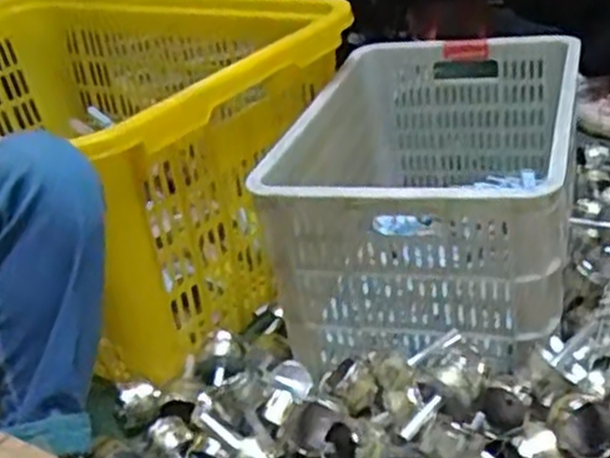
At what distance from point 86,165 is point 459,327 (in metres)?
0.460

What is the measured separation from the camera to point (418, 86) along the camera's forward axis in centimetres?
135.3

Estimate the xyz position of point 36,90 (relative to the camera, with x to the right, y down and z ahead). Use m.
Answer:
(-0.551, -0.285, 1.691)

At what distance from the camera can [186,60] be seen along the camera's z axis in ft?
5.793

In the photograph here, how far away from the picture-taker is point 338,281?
956 mm

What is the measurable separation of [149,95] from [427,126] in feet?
2.085

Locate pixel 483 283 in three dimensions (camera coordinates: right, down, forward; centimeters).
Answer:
(20.4, 6.3, 88.9)

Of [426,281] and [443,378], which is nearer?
[443,378]

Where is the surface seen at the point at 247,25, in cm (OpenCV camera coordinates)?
(-9.8, -35.5, 140.1)

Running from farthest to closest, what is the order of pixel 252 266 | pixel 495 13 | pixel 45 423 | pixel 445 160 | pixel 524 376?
1. pixel 495 13
2. pixel 445 160
3. pixel 252 266
4. pixel 524 376
5. pixel 45 423

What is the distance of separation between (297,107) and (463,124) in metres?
0.293

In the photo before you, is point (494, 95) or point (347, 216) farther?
point (494, 95)

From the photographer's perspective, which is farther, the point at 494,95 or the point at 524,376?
the point at 494,95

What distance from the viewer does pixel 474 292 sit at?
35.48 inches

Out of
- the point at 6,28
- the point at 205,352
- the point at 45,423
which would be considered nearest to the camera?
the point at 45,423

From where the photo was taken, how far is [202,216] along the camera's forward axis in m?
1.103

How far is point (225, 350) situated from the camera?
42.68 inches

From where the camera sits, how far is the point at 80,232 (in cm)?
77.0

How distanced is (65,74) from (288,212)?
3.128ft

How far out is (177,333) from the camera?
44.01 inches

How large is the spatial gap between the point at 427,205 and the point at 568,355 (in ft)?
0.783

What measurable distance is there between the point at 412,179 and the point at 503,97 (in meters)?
0.213

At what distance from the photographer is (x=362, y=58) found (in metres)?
1.385
